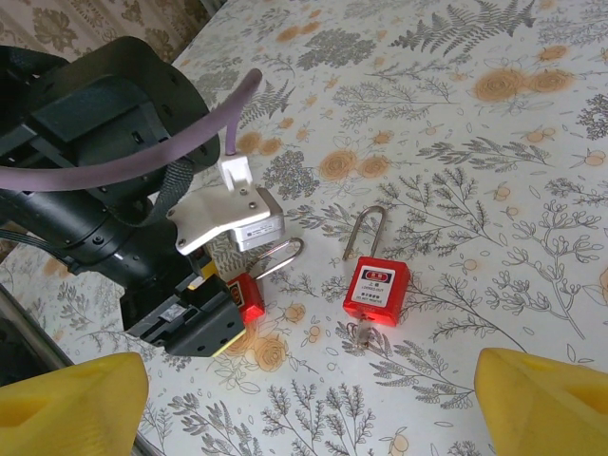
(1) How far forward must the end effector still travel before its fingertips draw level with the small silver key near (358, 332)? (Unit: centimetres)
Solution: Looking down the gripper's axis, the fingertips are behind the small silver key near (358, 332) by 13.6 centimetres.
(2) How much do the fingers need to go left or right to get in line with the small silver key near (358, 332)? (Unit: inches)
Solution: Centering the tool tip on the small silver key near (358, 332) calls for a sideways translation of 1.4 inches to the right.
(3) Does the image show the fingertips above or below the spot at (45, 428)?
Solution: In the image, the fingertips are above the spot at (45, 428).
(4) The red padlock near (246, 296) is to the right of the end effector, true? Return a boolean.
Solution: false
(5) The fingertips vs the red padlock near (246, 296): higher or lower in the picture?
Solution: In the picture, the fingertips appear lower than the red padlock near (246, 296).
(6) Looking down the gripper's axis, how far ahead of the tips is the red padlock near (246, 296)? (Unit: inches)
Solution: For the fingertips to be even with the red padlock near (246, 296), the arm must advance 7.8 inches.
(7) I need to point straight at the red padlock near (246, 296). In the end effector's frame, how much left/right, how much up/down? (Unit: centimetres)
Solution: The in-plane displacement from the gripper axis to the red padlock near (246, 296) amounts to 5.2 centimetres to the left and 11.9 centimetres down.
